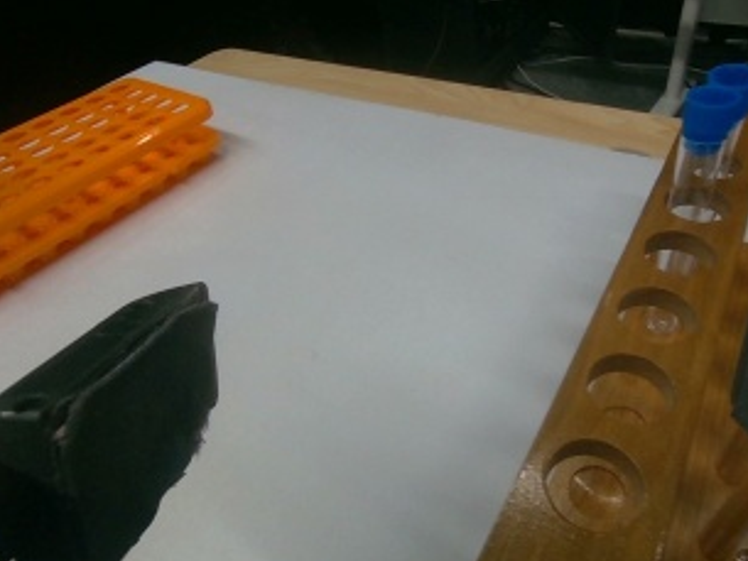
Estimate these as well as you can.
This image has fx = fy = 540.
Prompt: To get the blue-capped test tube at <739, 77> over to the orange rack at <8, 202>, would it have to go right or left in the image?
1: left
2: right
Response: 1

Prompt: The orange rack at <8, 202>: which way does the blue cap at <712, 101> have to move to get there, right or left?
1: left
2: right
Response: 1

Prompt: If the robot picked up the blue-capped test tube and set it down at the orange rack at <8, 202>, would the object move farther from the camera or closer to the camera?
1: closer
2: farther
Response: 2

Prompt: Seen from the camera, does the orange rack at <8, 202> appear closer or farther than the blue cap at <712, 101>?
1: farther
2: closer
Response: 1

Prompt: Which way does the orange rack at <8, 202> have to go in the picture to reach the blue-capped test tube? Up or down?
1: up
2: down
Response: 1

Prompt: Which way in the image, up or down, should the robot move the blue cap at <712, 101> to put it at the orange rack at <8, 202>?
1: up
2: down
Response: 2

